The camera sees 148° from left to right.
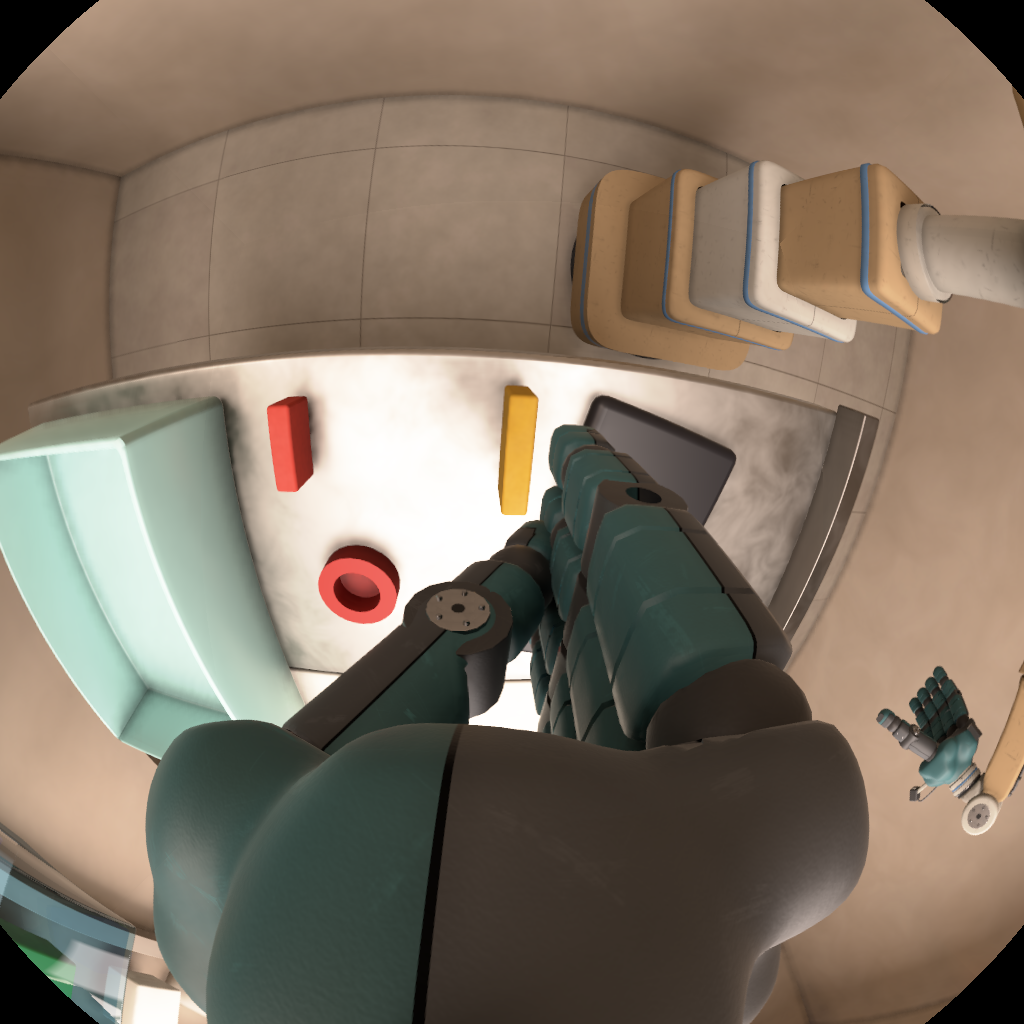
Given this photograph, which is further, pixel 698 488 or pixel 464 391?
pixel 698 488

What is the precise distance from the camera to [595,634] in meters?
0.093

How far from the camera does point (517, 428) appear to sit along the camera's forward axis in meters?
0.264

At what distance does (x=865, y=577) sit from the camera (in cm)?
147.4

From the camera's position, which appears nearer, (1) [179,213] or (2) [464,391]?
(2) [464,391]

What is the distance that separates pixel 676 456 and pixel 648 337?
73.1 cm

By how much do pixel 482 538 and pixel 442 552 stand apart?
0.134 feet

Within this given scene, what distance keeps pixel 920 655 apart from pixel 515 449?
215.9 centimetres

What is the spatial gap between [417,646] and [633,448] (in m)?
0.271

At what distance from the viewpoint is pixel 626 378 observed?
0.313 meters

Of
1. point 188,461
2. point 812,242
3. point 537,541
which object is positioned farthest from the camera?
point 812,242

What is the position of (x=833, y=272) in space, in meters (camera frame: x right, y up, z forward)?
(0.399, 0.297, 0.312)

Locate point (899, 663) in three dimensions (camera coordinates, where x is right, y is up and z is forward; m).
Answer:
(1.876, -0.733, 1.157)

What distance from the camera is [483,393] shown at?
309 millimetres

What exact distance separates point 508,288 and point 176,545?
1043mm

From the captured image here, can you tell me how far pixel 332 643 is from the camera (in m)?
0.414

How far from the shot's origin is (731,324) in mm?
641

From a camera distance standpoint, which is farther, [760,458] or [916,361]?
[916,361]

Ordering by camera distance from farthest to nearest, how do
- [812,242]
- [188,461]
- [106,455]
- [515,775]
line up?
[812,242]
[106,455]
[188,461]
[515,775]

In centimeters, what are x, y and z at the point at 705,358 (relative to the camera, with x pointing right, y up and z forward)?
(52.6, 41.7, 93.5)

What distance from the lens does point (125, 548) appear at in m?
0.322

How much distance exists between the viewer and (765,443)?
35.0 cm

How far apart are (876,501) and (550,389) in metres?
2.148
